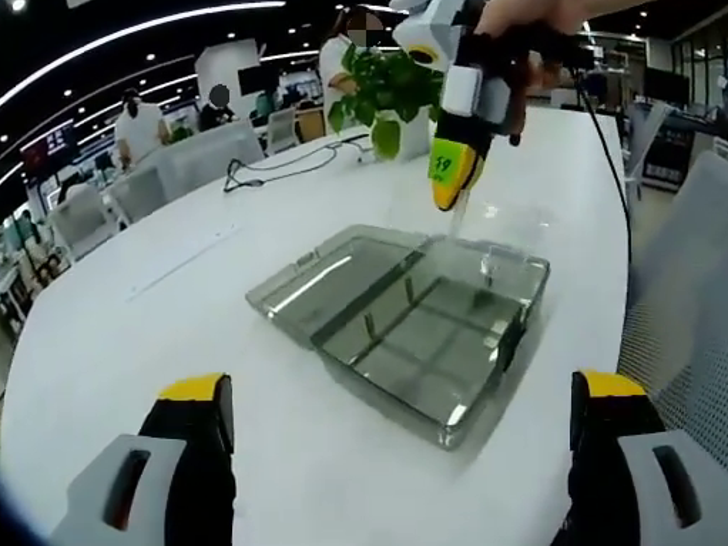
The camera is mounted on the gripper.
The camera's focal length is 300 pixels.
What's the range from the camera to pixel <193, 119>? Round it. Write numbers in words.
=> One hundred seventy-one inches
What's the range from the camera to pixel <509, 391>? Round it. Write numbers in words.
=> Seven inches
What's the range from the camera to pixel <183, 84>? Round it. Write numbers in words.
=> One hundred sixty-five inches
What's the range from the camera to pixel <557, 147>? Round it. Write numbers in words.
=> Twenty-five inches
